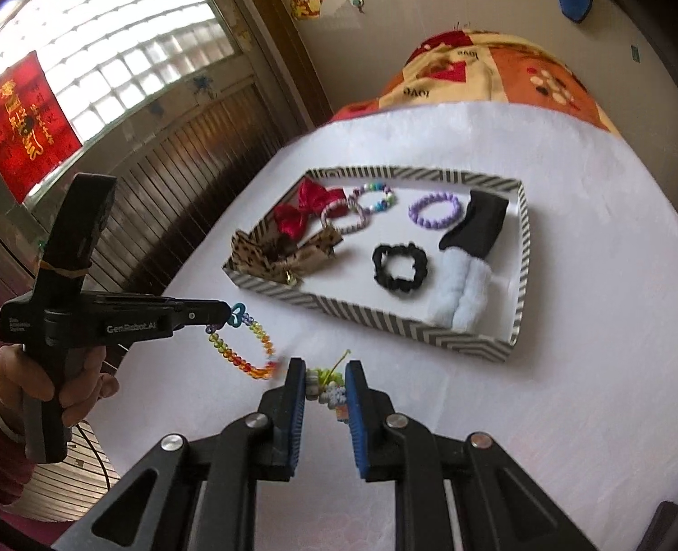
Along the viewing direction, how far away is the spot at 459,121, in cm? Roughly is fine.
39 centimetres or so.
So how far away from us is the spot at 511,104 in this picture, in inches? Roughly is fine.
Its depth is about 14 inches.
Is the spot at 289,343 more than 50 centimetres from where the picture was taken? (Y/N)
N
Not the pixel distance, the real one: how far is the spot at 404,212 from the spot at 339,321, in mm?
Roughly 172 millimetres.
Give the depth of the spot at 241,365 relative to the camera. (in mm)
I'd estimate 235 millimetres.
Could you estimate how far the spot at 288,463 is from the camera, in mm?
Looks like 59 millimetres.
